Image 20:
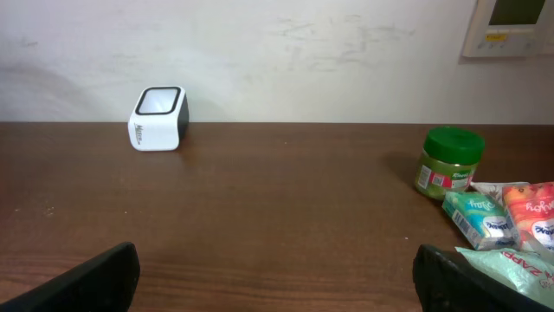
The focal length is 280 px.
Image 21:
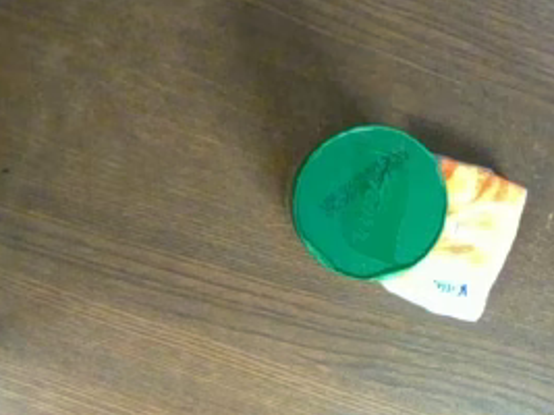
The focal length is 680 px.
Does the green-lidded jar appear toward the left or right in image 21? right
